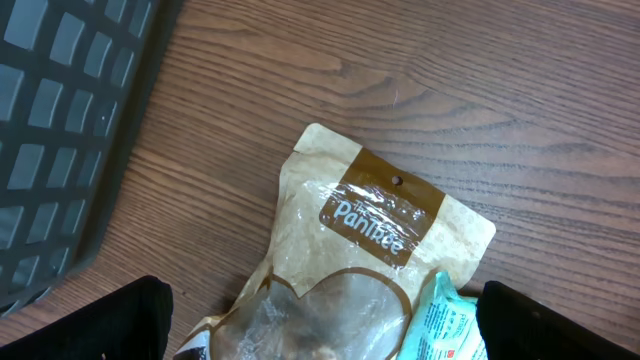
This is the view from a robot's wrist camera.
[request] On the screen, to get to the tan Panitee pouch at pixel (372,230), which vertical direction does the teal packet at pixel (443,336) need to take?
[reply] Up
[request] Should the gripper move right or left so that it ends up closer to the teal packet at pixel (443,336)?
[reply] Right
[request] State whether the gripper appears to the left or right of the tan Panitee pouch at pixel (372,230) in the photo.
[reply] Left
